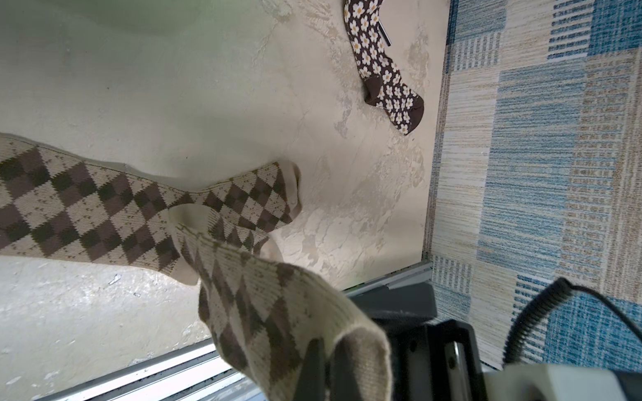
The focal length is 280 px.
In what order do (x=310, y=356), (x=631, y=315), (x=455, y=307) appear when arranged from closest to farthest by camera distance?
1. (x=310, y=356)
2. (x=631, y=315)
3. (x=455, y=307)

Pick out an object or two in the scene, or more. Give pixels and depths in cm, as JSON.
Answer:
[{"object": "floor", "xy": [167, 86], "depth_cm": 25.9}]

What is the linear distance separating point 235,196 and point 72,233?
13.4 centimetres

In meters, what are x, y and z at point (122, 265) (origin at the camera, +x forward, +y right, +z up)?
(0.255, -0.174, -0.053)

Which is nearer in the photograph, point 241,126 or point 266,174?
point 241,126

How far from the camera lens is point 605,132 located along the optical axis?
45.8cm

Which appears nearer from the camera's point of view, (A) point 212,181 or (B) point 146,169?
(B) point 146,169

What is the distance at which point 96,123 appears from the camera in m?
0.231

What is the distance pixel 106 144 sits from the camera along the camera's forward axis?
238 mm

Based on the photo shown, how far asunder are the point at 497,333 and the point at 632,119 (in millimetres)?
452

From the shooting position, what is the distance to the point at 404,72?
0.507 m

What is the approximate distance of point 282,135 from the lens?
346 mm

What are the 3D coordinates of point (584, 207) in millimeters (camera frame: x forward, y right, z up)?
(481, 485, -12)

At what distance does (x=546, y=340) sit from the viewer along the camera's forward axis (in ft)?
1.699

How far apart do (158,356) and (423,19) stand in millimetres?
651

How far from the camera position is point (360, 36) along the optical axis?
16.17 inches

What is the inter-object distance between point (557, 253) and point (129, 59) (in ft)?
2.315

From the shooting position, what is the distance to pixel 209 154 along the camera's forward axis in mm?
291
